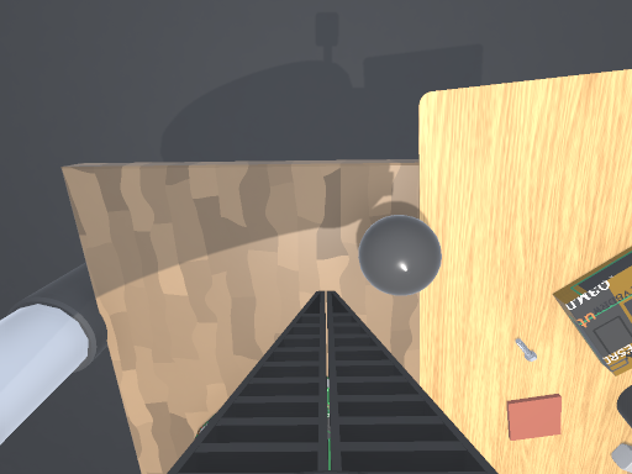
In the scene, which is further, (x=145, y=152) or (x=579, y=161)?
(x=145, y=152)

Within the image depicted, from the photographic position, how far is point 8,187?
1.27 meters

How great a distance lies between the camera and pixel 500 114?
26.8cm

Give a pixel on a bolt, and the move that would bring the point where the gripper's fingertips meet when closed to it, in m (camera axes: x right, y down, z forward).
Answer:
(526, 351), offset (0.202, 0.081, 0.173)

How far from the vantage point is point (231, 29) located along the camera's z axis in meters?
1.07

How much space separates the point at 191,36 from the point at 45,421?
1.90m

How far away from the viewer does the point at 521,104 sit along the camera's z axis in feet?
0.87

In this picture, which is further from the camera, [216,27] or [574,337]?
[216,27]

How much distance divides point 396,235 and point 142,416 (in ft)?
1.19

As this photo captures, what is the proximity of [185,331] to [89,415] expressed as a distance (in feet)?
5.84

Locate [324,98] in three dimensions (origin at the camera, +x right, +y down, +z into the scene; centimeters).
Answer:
(2.7, -46.4, 112.6)

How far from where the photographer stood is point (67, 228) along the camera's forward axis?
1.31 m

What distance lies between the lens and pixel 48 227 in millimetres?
1316

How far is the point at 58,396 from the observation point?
1601 mm

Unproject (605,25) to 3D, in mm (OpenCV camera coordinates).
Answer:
(885, -647, 1029)

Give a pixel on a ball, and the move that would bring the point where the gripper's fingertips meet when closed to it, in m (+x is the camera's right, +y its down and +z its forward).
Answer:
(400, 254), offset (0.056, -0.018, 0.085)

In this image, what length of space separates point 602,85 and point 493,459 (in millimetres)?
397

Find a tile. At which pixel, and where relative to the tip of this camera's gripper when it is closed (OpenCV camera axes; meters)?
(535, 416), offset (0.231, 0.162, 0.203)

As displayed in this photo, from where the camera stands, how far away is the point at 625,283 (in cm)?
29.0

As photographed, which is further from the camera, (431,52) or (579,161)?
(431,52)
